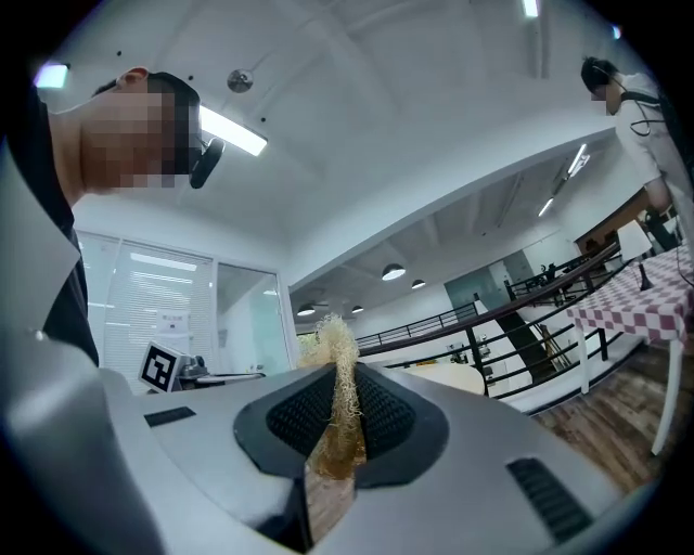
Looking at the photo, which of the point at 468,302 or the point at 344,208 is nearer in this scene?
the point at 344,208

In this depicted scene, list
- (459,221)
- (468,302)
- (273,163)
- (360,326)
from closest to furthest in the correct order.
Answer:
(273,163)
(459,221)
(468,302)
(360,326)

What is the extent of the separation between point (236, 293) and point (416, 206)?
2.136 meters

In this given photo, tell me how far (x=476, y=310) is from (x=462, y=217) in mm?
3241

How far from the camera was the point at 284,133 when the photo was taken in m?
1.507

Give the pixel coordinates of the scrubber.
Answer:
(336, 359)

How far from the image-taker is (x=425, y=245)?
5.222 m

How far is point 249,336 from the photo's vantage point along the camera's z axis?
1628 mm

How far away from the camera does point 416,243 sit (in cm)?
496.0

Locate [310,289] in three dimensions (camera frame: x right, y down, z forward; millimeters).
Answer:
(-1195, 278, 5293)

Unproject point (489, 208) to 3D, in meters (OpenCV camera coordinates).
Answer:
(4.168, -2.135, 3.636)

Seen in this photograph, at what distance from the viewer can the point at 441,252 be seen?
576.3cm

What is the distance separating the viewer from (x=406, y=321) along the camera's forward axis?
20.485 ft

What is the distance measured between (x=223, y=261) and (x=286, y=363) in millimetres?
1422

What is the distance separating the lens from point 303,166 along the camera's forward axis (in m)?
1.972

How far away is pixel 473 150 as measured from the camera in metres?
1.121

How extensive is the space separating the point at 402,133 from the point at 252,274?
265.3 cm

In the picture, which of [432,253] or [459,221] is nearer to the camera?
[459,221]
